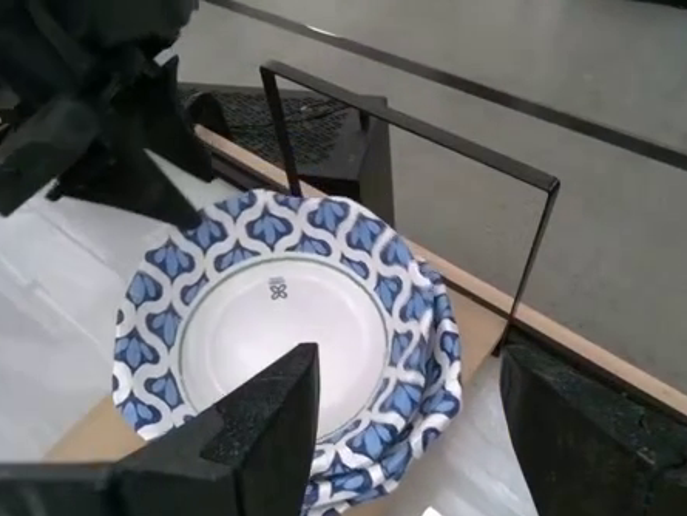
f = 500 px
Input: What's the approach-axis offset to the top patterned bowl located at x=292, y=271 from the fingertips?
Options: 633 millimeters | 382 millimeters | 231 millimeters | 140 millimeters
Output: 231 millimeters
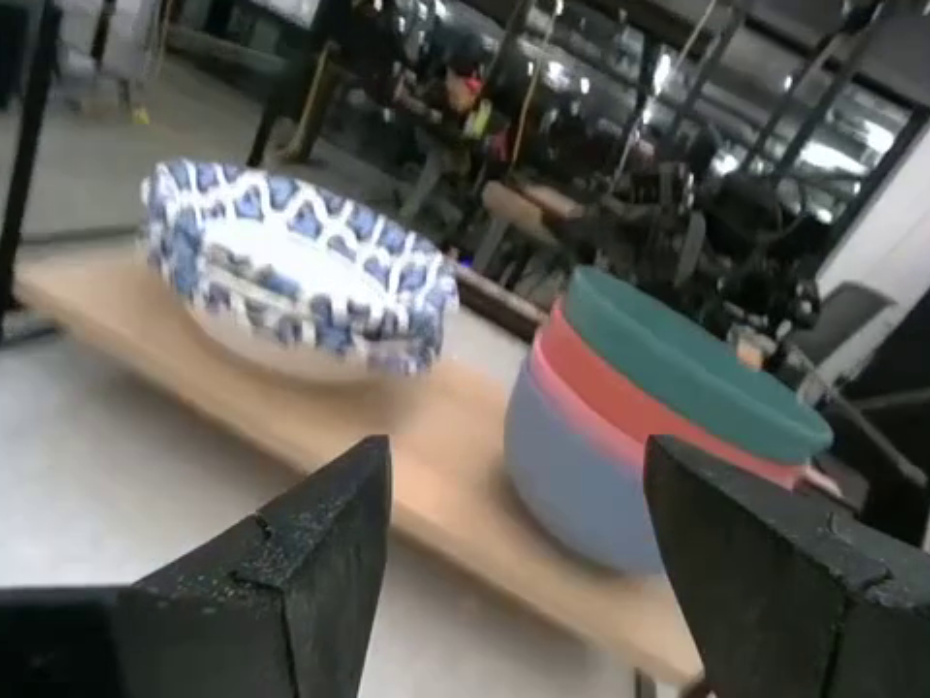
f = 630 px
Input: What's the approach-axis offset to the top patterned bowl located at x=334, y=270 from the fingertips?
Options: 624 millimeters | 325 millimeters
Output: 325 millimeters
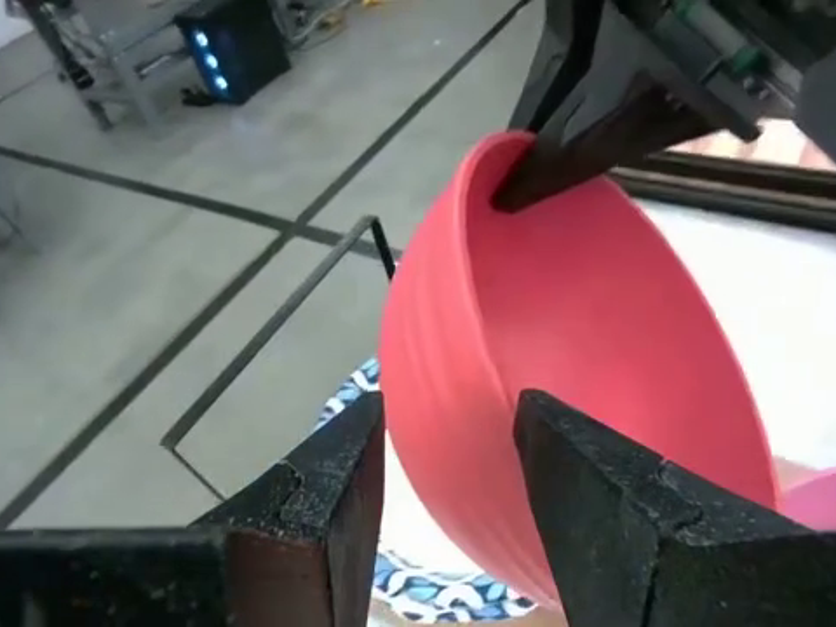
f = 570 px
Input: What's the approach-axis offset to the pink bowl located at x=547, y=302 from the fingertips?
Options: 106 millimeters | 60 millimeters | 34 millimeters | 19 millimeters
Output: 106 millimeters
